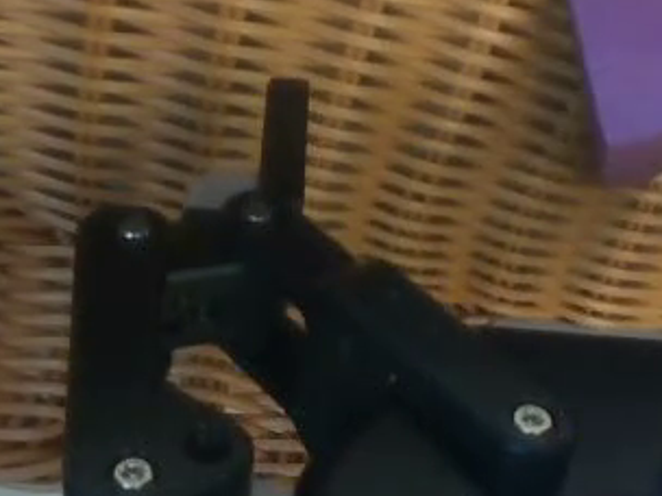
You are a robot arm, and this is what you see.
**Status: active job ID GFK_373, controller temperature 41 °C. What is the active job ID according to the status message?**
The active job ID is GFK_373.

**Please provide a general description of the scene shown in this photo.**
The photo shows a black mechanical gripper with visible metal screws, positioned in front of a tan woven wicker surface. Part of a purple object is visible in the upper right corner, and a dark, flat-looking area with a pale edge appears at the lower right.

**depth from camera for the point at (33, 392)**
0.282 m

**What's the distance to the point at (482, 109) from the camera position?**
0.281 m

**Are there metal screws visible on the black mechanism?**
Yes, metal screws are visible on the black mechanism.

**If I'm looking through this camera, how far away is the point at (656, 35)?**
0.251 m

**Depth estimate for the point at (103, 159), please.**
0.285 m

